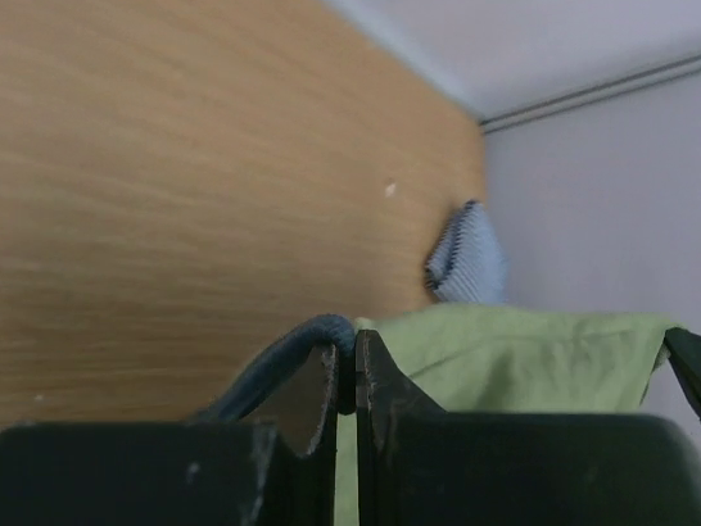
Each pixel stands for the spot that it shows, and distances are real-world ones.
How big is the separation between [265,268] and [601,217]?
60.7 centimetres

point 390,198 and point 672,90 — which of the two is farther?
point 672,90

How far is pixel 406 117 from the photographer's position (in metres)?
0.714

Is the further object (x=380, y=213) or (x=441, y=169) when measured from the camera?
(x=441, y=169)

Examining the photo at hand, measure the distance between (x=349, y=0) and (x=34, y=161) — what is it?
17.24 inches

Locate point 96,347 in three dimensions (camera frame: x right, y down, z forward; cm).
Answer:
(-17.6, 5.8, 35.1)

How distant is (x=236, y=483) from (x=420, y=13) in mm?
717

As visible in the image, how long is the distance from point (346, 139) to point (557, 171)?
0.461 m

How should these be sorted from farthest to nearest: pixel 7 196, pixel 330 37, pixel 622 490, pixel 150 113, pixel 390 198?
pixel 390 198 > pixel 330 37 > pixel 150 113 > pixel 7 196 > pixel 622 490

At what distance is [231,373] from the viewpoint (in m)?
0.434

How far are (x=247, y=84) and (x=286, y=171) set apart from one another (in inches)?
3.56

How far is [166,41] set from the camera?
424mm

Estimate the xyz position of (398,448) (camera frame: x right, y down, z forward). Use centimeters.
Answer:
(0.3, 1.3, 3.5)

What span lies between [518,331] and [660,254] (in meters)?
0.562

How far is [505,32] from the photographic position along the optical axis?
0.696m

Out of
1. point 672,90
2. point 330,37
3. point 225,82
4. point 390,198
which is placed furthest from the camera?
point 672,90

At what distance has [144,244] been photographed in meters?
0.388

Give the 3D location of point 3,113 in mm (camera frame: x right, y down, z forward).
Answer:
(-220, -95, 324)

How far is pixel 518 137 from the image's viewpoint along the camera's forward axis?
36.66 inches

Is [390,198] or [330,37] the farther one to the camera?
[390,198]

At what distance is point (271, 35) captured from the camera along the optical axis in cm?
52.2

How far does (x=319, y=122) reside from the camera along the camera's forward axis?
565 mm

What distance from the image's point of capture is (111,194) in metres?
0.372
